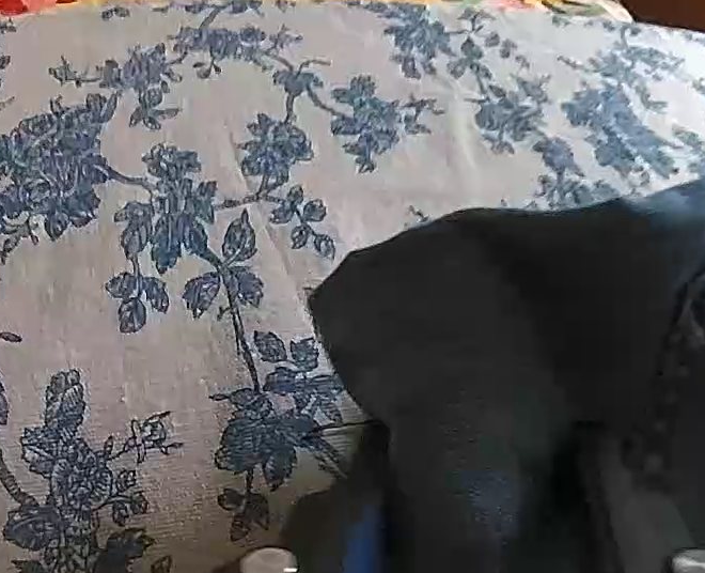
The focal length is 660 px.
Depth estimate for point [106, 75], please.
231 mm, roughly.

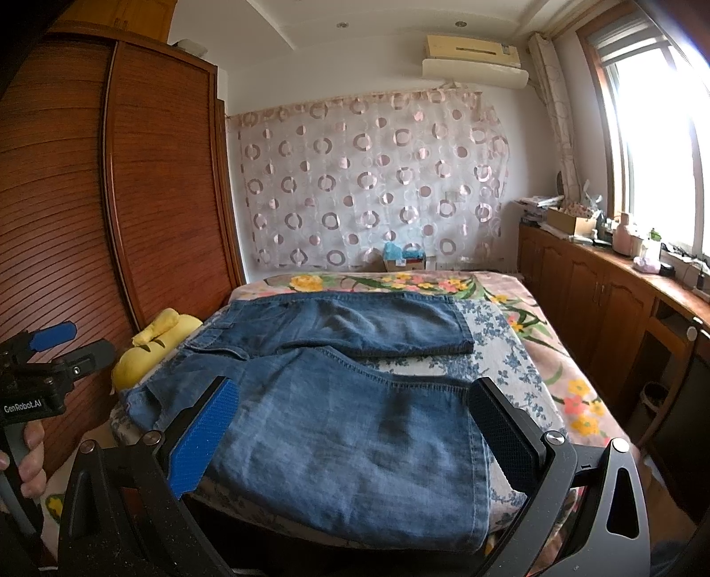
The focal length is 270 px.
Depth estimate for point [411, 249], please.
2090 mm, roughly.

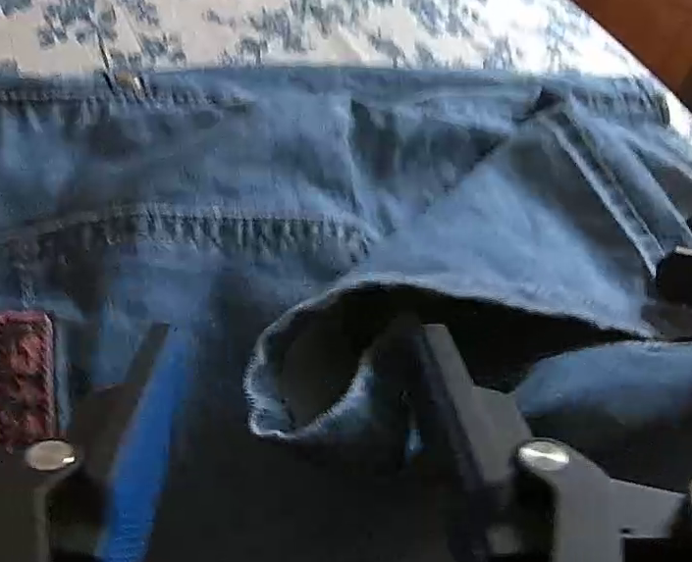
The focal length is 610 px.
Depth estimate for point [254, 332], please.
153 mm, roughly.

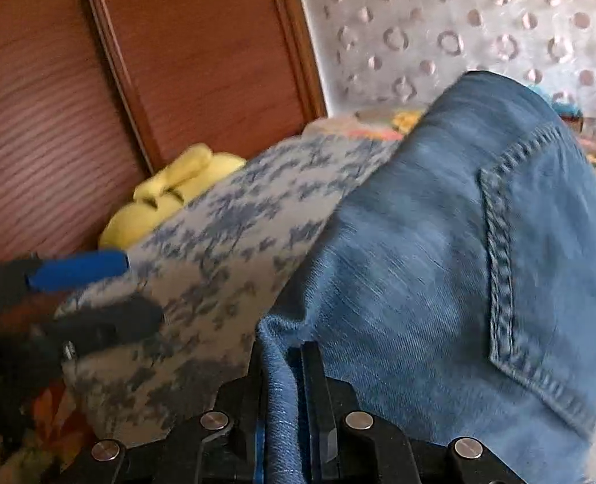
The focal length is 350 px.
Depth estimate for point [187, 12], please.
802 mm, roughly.

